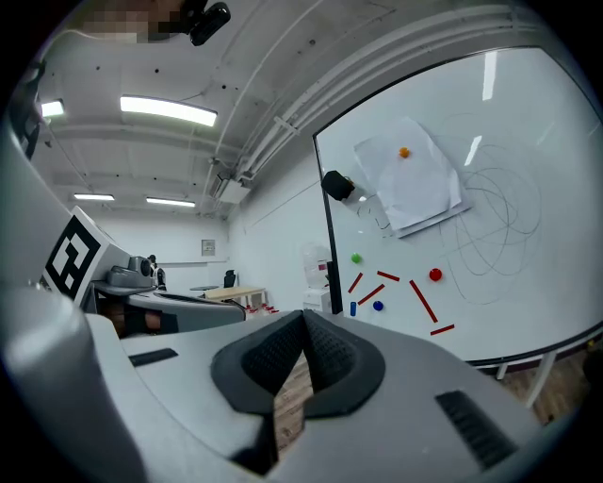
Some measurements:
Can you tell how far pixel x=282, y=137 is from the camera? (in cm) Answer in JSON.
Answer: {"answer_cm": 163}
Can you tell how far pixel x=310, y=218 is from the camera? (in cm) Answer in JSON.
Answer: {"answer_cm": 181}
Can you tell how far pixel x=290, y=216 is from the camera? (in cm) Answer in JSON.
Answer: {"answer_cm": 212}
